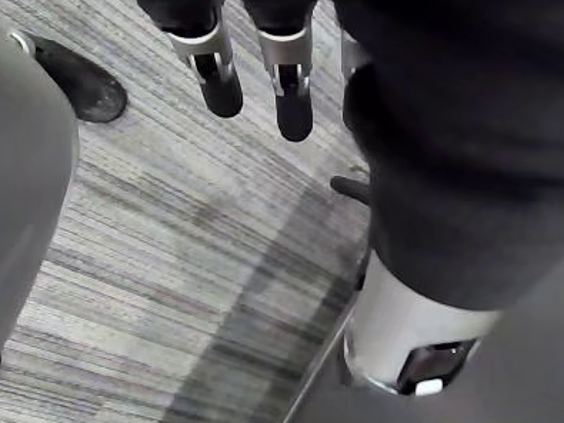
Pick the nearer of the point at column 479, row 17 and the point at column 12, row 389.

point at column 479, row 17

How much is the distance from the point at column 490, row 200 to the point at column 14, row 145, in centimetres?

11.8

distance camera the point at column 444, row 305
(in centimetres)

8.3

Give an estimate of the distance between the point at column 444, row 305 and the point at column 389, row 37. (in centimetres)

5.2

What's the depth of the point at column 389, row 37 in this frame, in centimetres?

5.9

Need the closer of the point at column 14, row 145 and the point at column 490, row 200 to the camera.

point at column 490, row 200

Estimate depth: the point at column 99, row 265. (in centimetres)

61.1

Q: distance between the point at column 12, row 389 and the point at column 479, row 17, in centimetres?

71.8

